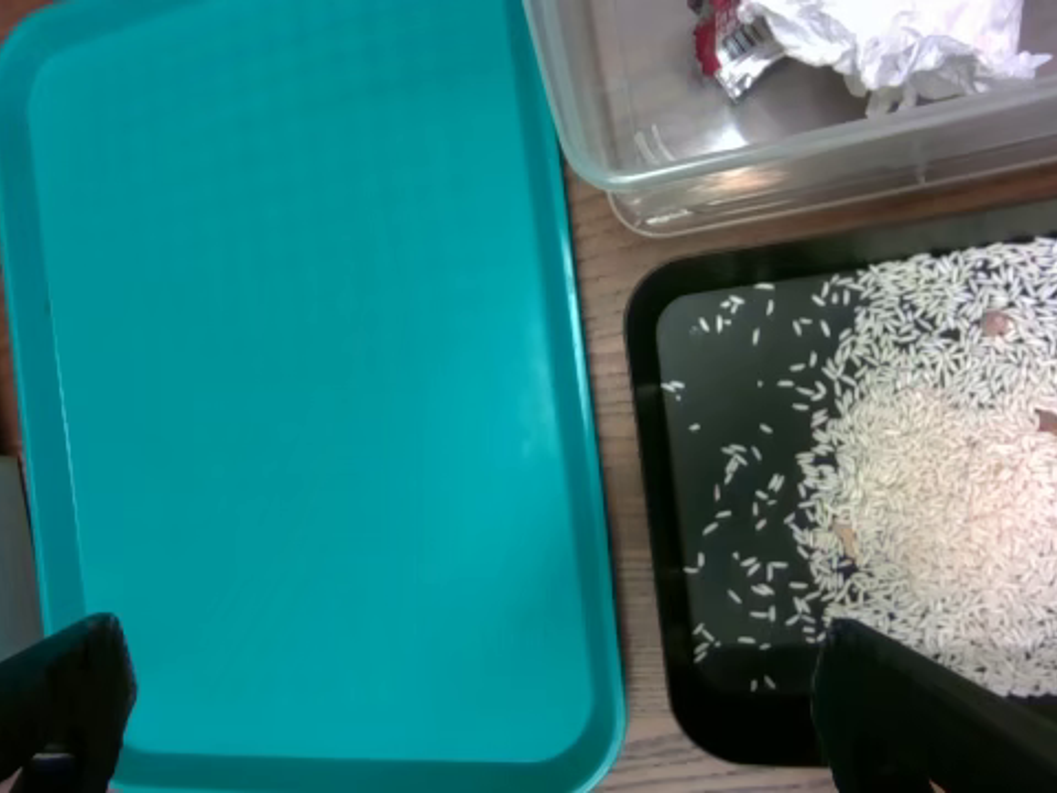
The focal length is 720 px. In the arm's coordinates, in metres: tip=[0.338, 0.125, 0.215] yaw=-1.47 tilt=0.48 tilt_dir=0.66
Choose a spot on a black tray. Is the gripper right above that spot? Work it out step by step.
Black tray: at (752, 725)
Where the gripper would land: (604, 465)
Gap right in the image ~ 0.061 m
Gap up in the image ~ -0.106 m
Image right, in the arm's axes = (cos(yaw), sin(yaw)) = (cos(-1.47), sin(-1.47)) = (0.101, -0.995)
Image up, in the arm's axes = (-sin(yaw), cos(yaw)) = (0.995, 0.101)
Move = gap right * image right + gap up * image up = 0.061 * (0.101, -0.995) + (-0.106) * (0.995, 0.101) = (-0.099, -0.071) m
Target = tip + move = (0.338, 0.125) + (-0.099, -0.071) = (0.239, 0.054) m
Distance to move = sqrt((-0.099)**2 + (-0.071)**2) = 0.122 m
Lined up (within 0.02 m)? 0.122 >= 0.02, so no
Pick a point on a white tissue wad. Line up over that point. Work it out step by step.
White tissue wad: at (912, 51)
Where the gripper would land: (604, 465)
Gap right in the image ~ 0.098 m
Gap up in the image ~ 0.140 m
Image right, in the arm's axes = (cos(yaw), sin(yaw)) = (cos(-1.47), sin(-1.47)) = (0.101, -0.995)
Image up, in the arm's axes = (-sin(yaw), cos(yaw)) = (0.995, 0.101)
Move = gap right * image right + gap up * image up = 0.098 * (0.101, -0.995) + 0.140 * (0.995, 0.101) = (0.149, -0.083) m
Target = tip + move = (0.338, 0.125) + (0.149, -0.083) = (0.487, 0.042) m
Distance to move = sqrt(0.149**2 + (-0.083)**2) = 0.171 m
Lined up before moving (within 0.02 m)? 0.171 >= 0.02, so no
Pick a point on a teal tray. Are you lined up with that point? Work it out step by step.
Teal tray: at (307, 415)
Where the gripper would land: (604, 465)
Gap right in the image ~ -0.145 m
Gap up in the image ~ 0.017 m
Image right, in the arm's axes = (cos(yaw), sin(yaw)) = (cos(-1.47), sin(-1.47)) = (0.101, -0.995)
Image up, in the arm's axes = (-sin(yaw), cos(yaw)) = (0.995, 0.101)
Move = gap right * image right + gap up * image up = -0.145 * (0.101, -0.995) + 0.017 * (0.995, 0.101) = (0.002, 0.146) m
Target = tip + move = (0.338, 0.125) + (0.002, 0.146) = (0.340, 0.271) m
Distance to move = sqrt(0.002**2 + 0.146**2) = 0.146 m
Lined up (within 0.02 m)? 0.146 >= 0.02, so no
